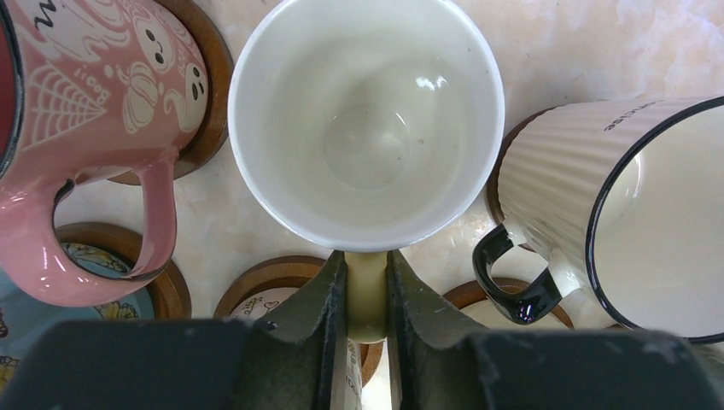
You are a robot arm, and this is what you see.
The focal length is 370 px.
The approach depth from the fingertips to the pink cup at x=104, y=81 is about 1.9 centimetres.
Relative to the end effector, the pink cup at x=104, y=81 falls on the left.
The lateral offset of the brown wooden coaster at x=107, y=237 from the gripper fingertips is 15.4 centimetres to the left.
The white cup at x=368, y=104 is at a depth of 15.3 centimetres.
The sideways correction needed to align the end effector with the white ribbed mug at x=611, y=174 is 7.8 centimetres to the right.
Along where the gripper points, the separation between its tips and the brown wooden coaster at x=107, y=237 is 4.3 centimetres.
